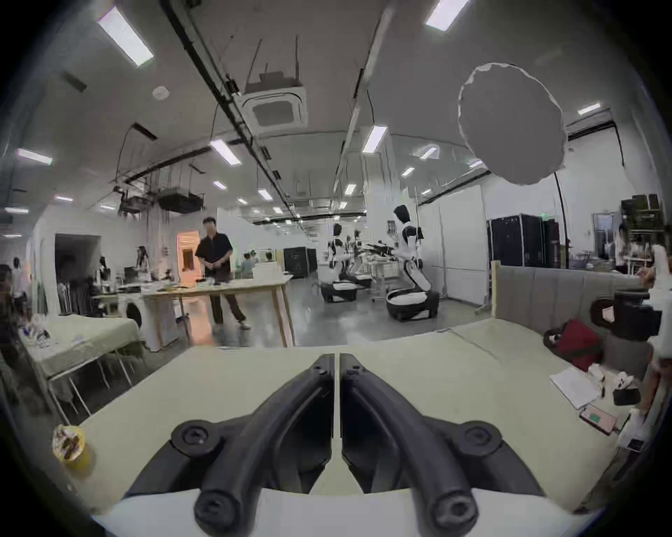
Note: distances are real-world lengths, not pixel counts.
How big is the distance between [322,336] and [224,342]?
132.1cm

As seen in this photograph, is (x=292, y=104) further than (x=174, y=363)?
Yes

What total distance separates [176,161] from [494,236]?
7.811m

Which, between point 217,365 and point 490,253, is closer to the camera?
point 217,365

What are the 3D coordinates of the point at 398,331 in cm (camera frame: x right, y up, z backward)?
(75.1, -76.2, -227.3)

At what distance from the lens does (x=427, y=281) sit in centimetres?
258.5

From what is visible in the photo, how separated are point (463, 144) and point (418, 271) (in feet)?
23.603

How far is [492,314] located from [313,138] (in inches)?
278.85

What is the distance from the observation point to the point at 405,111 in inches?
173.68

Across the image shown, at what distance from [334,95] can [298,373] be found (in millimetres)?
5764

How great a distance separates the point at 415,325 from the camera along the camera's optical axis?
2.377 m

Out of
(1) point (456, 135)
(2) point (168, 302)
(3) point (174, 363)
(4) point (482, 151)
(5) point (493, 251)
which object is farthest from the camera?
(1) point (456, 135)

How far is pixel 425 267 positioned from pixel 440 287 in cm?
65.2

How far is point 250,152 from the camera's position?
403.6 cm

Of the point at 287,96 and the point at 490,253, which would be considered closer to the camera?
the point at 287,96

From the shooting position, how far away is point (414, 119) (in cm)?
479.1

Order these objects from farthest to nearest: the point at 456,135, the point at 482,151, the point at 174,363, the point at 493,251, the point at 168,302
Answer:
the point at 456,135 > the point at 493,251 > the point at 168,302 > the point at 482,151 > the point at 174,363

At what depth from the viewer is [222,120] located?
11.725 ft

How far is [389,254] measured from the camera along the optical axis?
243.7cm

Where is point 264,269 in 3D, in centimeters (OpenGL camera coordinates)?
(-74.2, 0.0, -195.8)

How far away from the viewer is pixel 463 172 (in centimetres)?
747.0

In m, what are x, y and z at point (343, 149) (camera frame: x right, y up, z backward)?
(0.239, 3.793, -5.597)

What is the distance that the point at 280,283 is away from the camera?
5.775 ft
